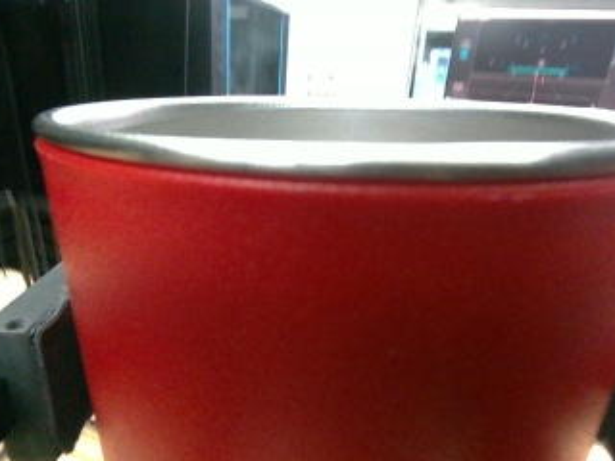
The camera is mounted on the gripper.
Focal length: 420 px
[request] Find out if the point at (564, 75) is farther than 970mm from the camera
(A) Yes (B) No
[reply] (A)
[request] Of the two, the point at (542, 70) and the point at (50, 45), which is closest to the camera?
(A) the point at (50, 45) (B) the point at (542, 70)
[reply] (A)
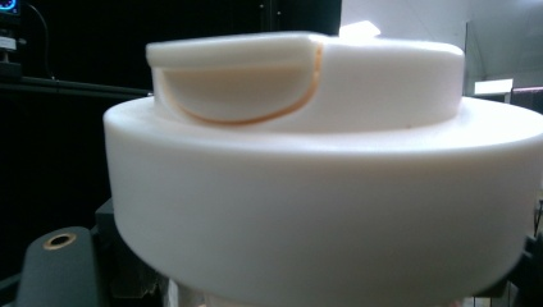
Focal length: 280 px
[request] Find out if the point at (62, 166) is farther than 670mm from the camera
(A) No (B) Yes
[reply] (B)
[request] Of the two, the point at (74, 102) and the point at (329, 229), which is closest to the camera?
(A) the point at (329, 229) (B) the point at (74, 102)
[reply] (A)
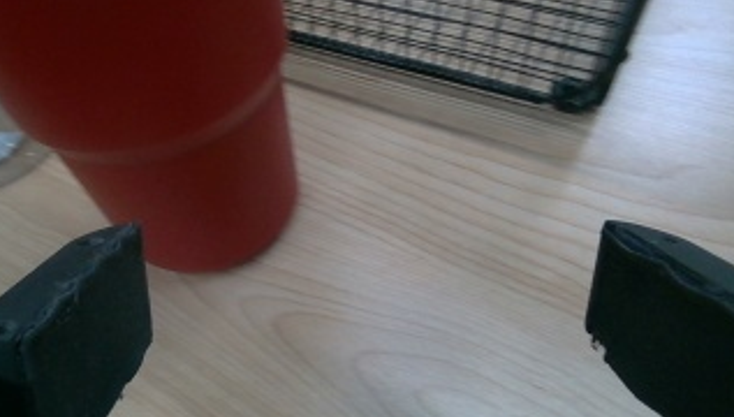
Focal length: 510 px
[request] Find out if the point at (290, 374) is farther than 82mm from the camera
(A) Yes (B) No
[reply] (A)
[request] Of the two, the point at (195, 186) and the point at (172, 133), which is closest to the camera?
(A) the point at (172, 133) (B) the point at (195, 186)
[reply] (A)
